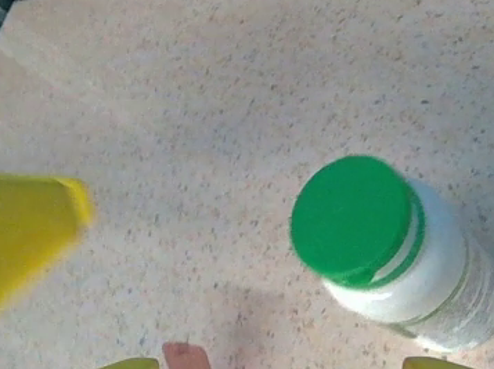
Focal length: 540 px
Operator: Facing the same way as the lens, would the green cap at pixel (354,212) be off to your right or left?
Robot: right
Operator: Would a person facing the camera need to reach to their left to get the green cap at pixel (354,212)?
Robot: yes
